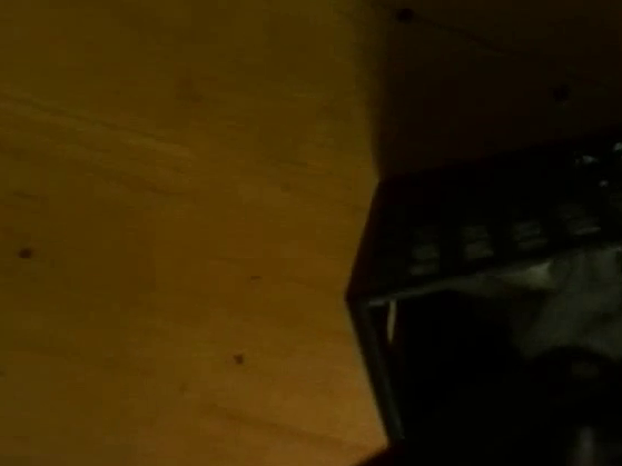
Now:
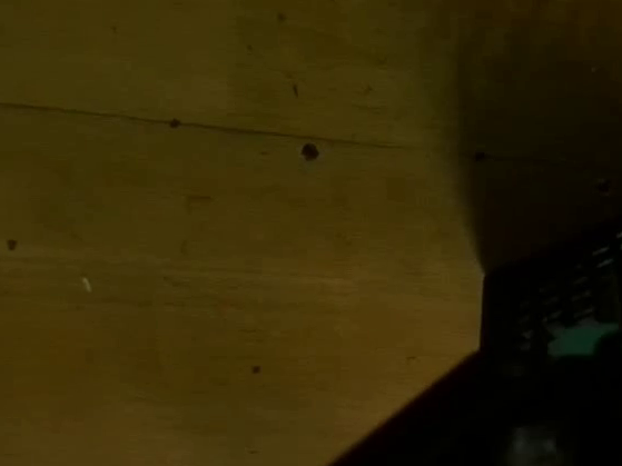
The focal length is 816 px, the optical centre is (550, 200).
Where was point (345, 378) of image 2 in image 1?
[153, 289]
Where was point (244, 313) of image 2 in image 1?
[21, 166]
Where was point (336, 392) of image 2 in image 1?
[136, 306]
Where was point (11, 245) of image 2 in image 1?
out of view
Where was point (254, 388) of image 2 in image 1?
[15, 280]
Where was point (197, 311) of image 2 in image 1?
out of view
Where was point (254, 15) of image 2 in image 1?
out of view
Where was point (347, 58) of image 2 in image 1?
out of view
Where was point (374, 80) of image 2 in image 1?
out of view
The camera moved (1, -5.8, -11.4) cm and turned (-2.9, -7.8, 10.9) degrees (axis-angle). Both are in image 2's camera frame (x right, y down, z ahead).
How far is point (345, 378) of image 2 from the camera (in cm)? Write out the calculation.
In image 1: (153, 289)
Lens distortion: small
Corrected for the turn = (153, 289) rotated by (2.9, 7.8, -10.9) degrees = (302, 303)
Shift in y = 303 - 378 = -75 px
Pixels from centre = 303 - 200 = 103 px
Depth = (focal length × move down - pixels from centre × move ahead) / shift = (816 × (-5.8) - 103 × (-11.4)) / (-75) = (-4732.8 - (-1174.2)) / (-75) = -3558.6 / (-75) = 47.4 cm
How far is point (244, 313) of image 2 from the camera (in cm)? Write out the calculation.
In image 1: (21, 166)
Lens distortion: small
Corrected for the turn = (21, 166) rotated by (2.9, 7.8, -10.9) degrees = (165, 212)
Shift in y = 212 - 313 = -101 px
Pixels from centre = 212 - 200 = 12 px
Depth = (focal length × move down - pixels from centre × move ahead) / shift = (816 × (-5.8) - 12 × (-11.4)) / (-101) = (-4732.8 - (-136.8)) / (-101) = -4596 / (-101) = 45.5 cm
